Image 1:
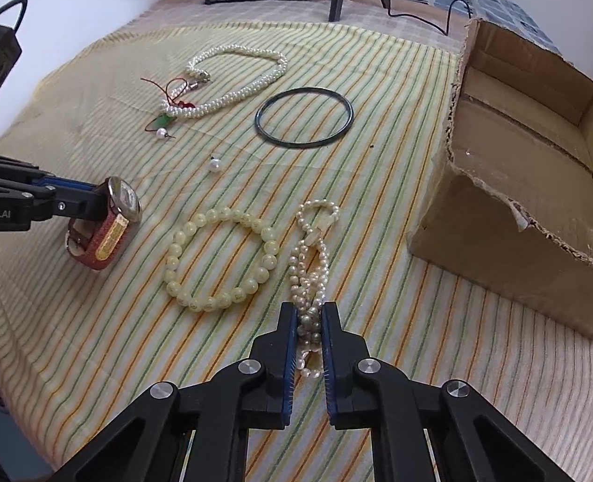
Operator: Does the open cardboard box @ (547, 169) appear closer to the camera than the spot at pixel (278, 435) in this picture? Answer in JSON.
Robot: {"value": false}
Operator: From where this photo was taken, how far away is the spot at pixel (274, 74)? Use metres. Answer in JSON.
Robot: {"value_m": 0.217}
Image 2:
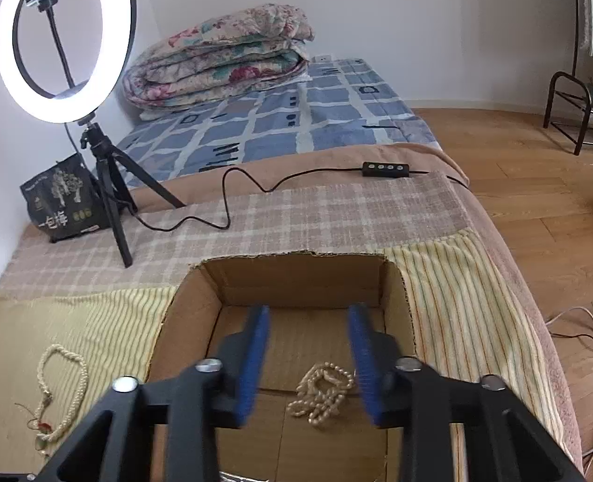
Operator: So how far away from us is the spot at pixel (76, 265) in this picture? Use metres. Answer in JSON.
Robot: {"value_m": 0.374}
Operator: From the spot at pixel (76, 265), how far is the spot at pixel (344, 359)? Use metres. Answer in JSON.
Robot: {"value_m": 0.438}
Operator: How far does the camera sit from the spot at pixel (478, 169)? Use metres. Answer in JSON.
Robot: {"value_m": 0.895}
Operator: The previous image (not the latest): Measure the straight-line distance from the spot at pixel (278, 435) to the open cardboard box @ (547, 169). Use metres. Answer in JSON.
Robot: {"value_m": 0.248}
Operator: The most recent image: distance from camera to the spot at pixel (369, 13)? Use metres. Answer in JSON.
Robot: {"value_m": 1.033}
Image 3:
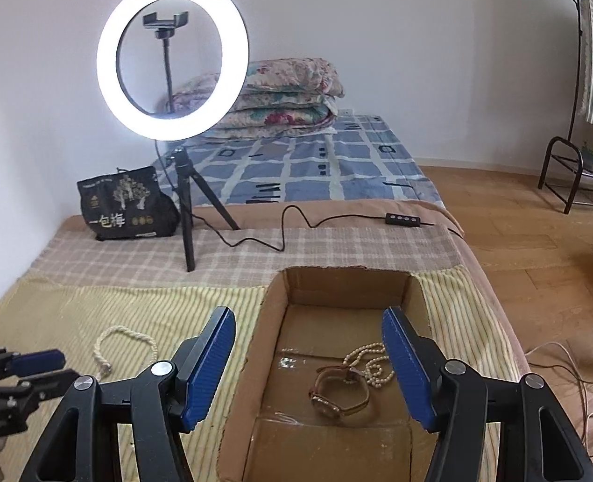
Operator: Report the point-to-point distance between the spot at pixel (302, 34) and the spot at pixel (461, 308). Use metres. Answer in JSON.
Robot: {"value_m": 1.492}
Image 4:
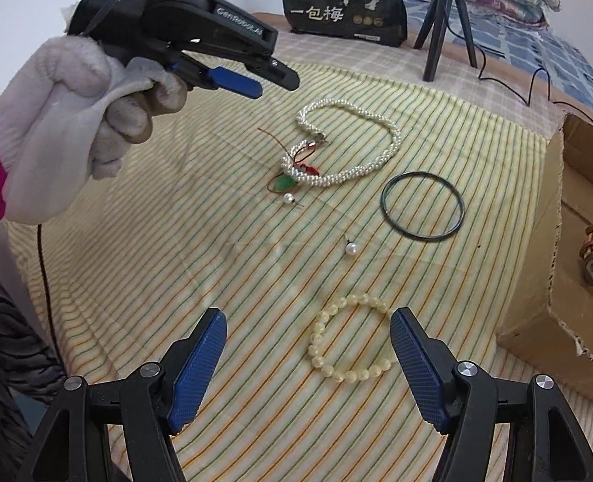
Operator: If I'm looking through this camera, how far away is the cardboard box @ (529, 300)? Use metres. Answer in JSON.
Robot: {"value_m": 0.122}
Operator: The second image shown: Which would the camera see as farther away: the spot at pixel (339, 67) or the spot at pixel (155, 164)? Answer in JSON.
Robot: {"value": "spot at pixel (339, 67)"}
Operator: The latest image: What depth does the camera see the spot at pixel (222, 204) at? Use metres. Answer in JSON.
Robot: {"value_m": 0.239}
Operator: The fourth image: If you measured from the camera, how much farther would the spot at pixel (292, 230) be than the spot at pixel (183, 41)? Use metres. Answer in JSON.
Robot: {"value_m": 0.079}
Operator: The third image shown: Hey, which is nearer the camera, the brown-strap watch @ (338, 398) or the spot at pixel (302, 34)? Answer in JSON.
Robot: {"value": "brown-strap watch @ (338, 398)"}
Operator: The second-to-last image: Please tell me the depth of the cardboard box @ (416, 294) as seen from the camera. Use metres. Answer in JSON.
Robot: {"value_m": 0.301}
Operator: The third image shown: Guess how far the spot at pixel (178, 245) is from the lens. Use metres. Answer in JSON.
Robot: {"value_m": 0.520}
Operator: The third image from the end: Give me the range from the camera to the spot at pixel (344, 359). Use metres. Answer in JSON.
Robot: {"value_m": 0.209}
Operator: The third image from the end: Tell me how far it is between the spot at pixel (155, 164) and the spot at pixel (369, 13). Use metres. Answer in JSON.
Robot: {"value_m": 1.214}
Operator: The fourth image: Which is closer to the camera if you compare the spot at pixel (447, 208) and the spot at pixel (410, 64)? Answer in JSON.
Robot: {"value": "spot at pixel (447, 208)"}
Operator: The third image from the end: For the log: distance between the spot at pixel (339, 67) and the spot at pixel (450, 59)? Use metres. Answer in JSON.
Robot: {"value_m": 0.672}
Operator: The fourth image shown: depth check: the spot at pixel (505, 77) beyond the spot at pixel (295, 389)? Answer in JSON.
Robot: {"value": true}
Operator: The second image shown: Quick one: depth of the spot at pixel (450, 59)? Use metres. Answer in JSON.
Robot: {"value_m": 1.131}
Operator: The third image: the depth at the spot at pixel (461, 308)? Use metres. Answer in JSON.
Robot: {"value_m": 0.334}
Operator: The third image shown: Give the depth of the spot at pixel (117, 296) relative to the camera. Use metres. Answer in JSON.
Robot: {"value_m": 0.408}
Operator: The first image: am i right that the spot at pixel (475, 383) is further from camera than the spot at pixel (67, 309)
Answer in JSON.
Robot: {"value": false}
